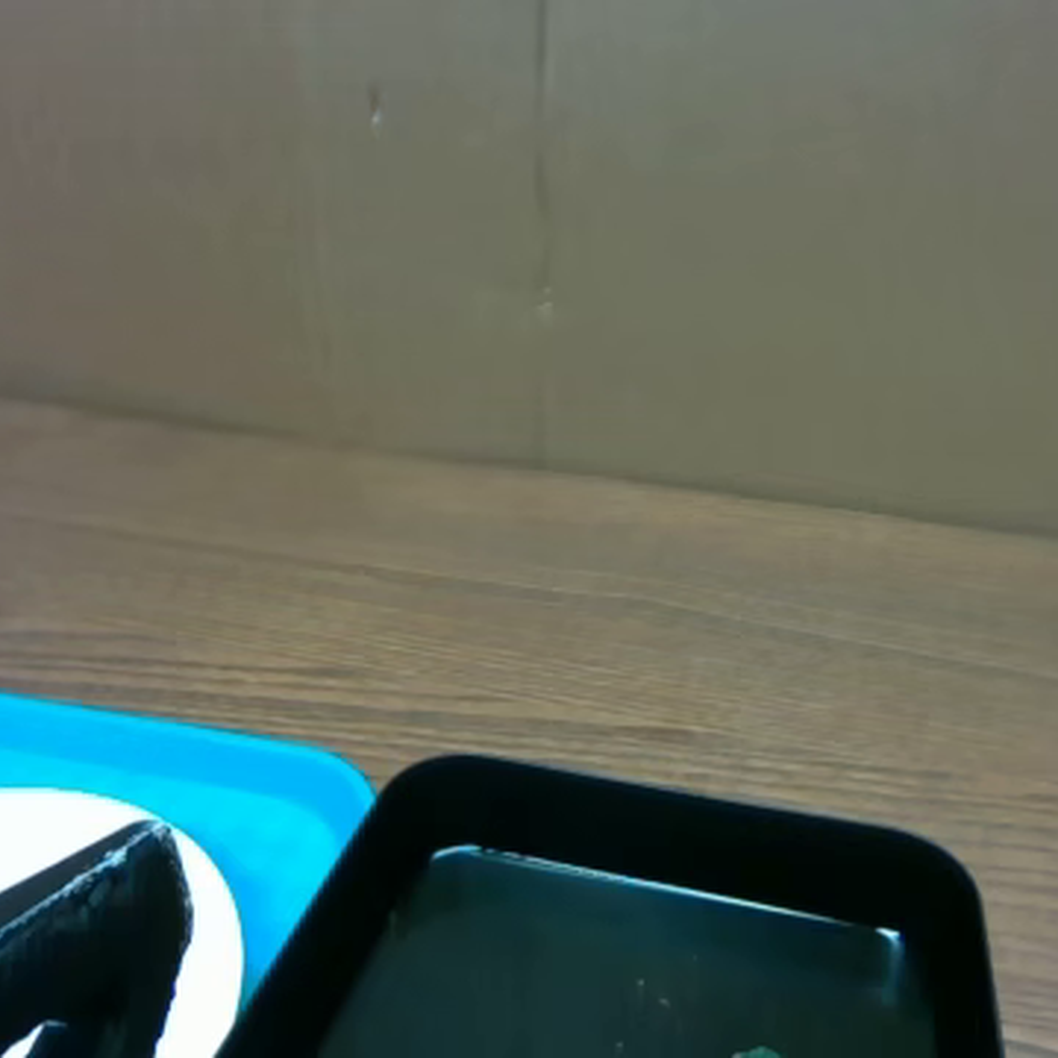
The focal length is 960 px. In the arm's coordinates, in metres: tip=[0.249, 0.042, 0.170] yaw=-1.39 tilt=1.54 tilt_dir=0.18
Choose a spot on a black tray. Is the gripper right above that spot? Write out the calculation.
Black tray: pixel (677, 880)
Where the gripper would land: below the picture
Gap right in the picture ≈ 0.023 m
Gap up in the picture ≈ 0.166 m
Picture right, in the arm's axes = (cos(yaw), sin(yaw)) = (cos(-1.39), sin(-1.39)) = (0.180, -0.984)
Picture up, in the arm's axes = (-sin(yaw), cos(yaw)) = (0.984, 0.180)
Move = gap right × picture right + gap up × picture up = 0.023 × (0.180, -0.984) + 0.166 × (0.984, 0.180) = (0.167, 0.007) m
Target = tip + move = (0.249, 0.042) + (0.167, 0.007) = (0.416, 0.049) m
Distance to move = √(0.167² + 0.007²) = 0.167 m
Lined up (within 0.02 m)? 0.167 ≥ 0.02, so no
